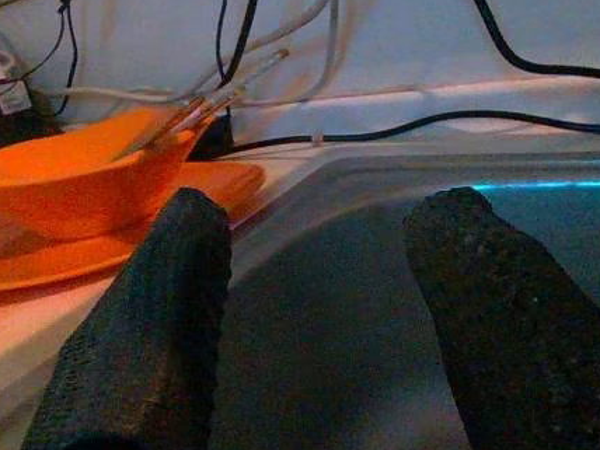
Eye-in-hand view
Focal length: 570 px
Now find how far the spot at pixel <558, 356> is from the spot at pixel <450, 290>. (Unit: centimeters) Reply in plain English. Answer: Straight-line distance, the spot at pixel <450, 290> to the spot at pixel <558, 356>: 2.4 centimeters.
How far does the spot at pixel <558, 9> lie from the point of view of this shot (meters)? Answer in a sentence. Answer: Looking through the camera, the spot at pixel <558, 9> is about 0.354 meters away.
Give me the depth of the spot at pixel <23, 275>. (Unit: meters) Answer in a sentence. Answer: Measured from the camera, the spot at pixel <23, 275> is 0.314 meters away.
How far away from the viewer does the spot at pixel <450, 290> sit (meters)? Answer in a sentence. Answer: From the lens, the spot at pixel <450, 290> is about 0.087 meters away.
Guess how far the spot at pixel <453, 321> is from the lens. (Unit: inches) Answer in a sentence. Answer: The depth of the spot at pixel <453, 321> is 3.4 inches.
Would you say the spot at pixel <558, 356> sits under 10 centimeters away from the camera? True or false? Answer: True.
